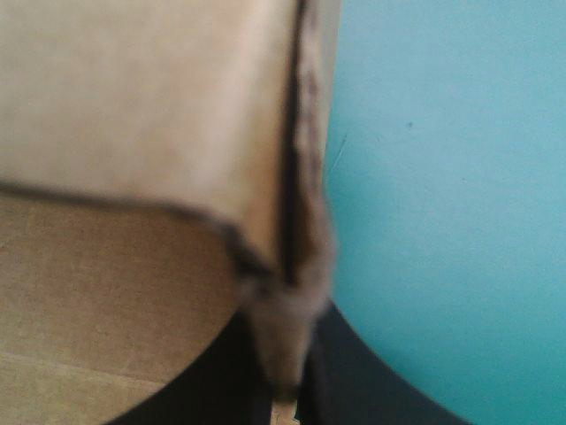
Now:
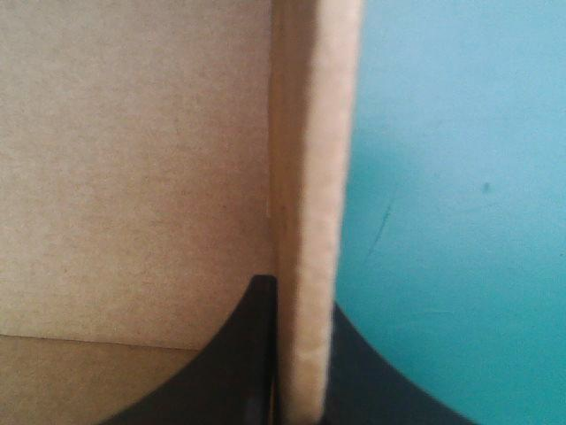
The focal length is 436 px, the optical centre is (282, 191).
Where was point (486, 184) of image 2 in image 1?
[410, 123]
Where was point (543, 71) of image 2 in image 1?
[444, 49]
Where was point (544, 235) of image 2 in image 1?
[450, 162]
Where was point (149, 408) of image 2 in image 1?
on the gripper
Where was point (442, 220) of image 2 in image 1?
[381, 147]
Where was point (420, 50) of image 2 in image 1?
[368, 32]
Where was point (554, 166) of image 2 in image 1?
[454, 113]
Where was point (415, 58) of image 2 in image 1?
[364, 37]
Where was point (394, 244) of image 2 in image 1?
[349, 163]
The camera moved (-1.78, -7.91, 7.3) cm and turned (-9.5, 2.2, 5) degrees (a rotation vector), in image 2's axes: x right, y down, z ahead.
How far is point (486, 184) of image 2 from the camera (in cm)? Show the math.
Same point in image 1: (410, 123)
Lens distortion: small
Without the rotation = (410, 123) rotated by (9.5, -2.2, -5) degrees = (387, 37)
Shift in y = 37 − 184 = -147 px
Pixels from centre = 37 − 191 = -154 px
Depth = (focal length × move down − pixels from centre × move ahead) / shift = (436 × (-7.91) − (-154) × 7.3) / (-147) = (-3448.76 − (-1124.2)) / (-147) = -2324.56 / (-147) = 15.8 cm
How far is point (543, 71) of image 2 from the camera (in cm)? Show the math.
Same point in image 1: (444, 49)
Lens distortion: small
Without the rotation = (444, 49) rotated by (9.5, -2.2, -5) degrees = (419, -48)
Shift in x = 419 − 543 = -124 px
Pixels from centre = 419 − 282 = 137 px
Depth = (focal length × move right − pixels from centre × move ahead) / shift = (436 × (-1.78) − 137 × 7.3) / (-124) = (-776.08 − 1000.1) / (-124) = -1776.18 / (-124) = 14.3 cm
